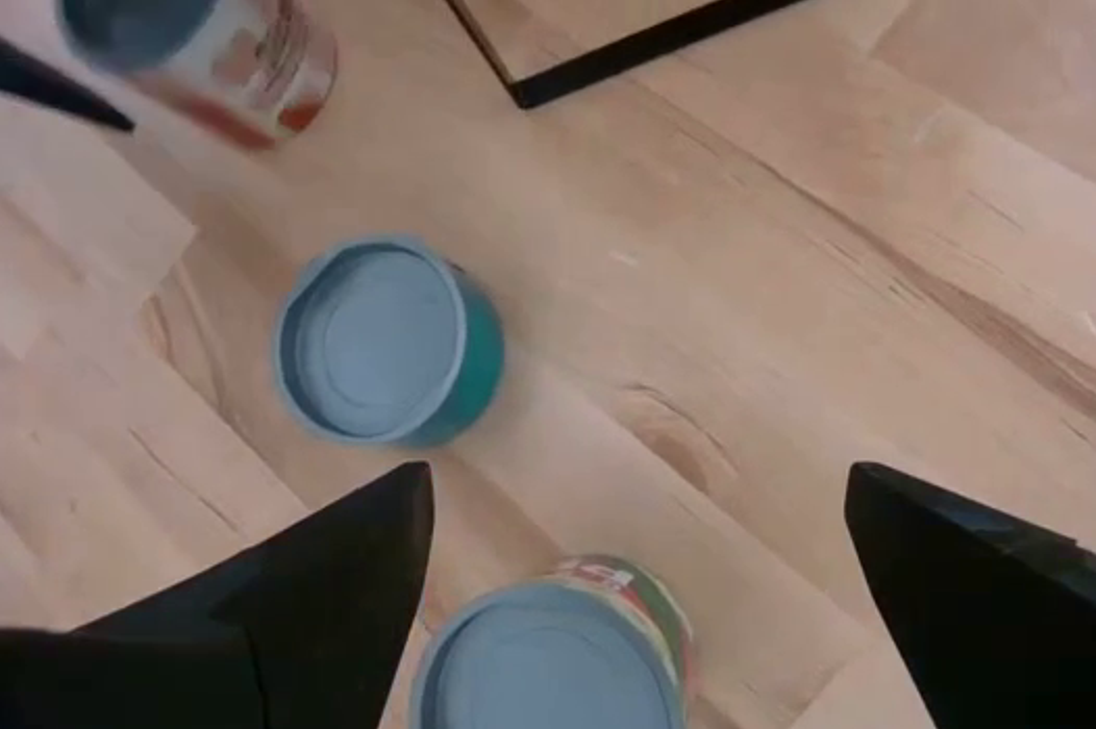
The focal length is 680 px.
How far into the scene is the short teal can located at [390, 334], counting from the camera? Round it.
20cm

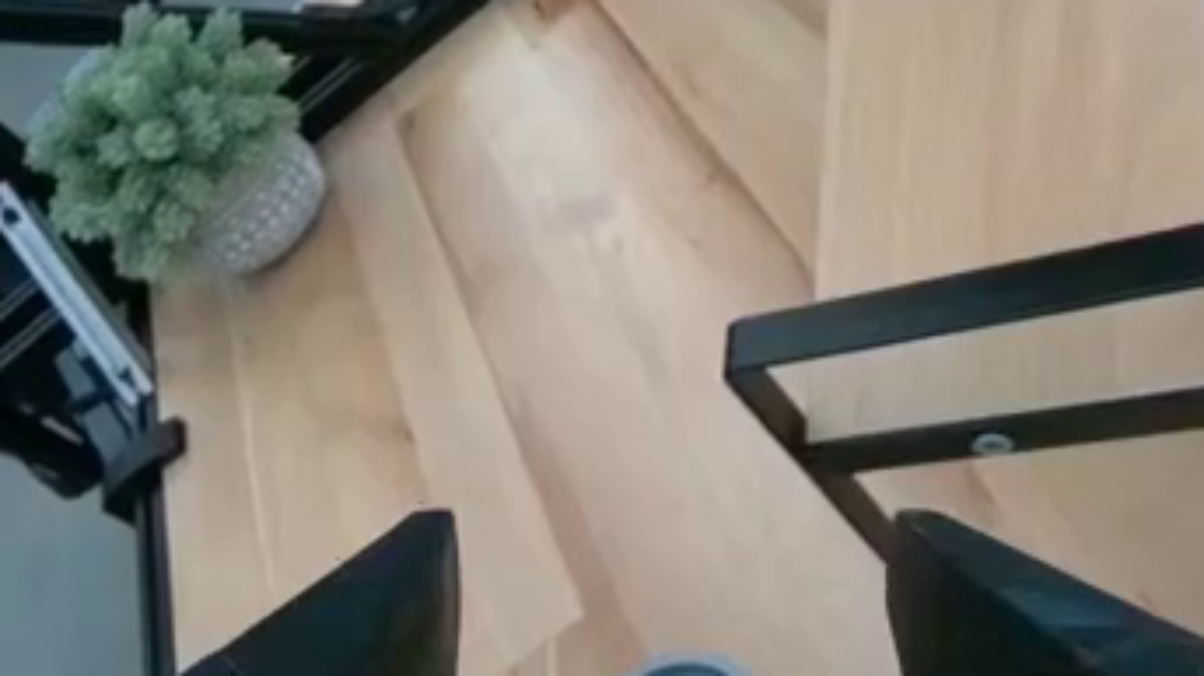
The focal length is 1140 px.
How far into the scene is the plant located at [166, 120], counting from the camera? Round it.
57cm

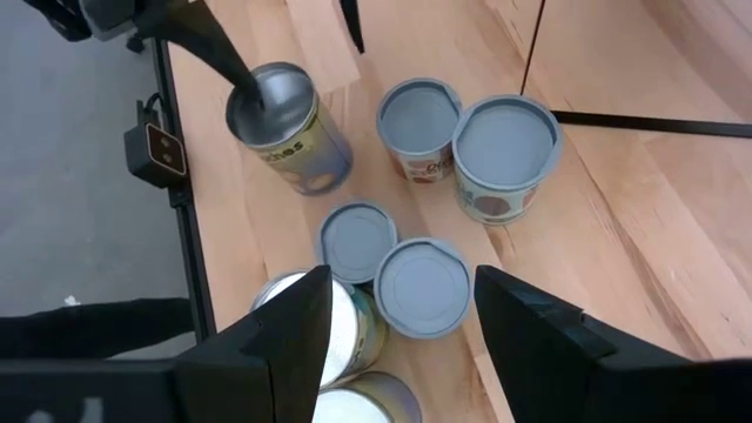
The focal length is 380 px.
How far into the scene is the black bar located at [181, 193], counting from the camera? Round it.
37cm

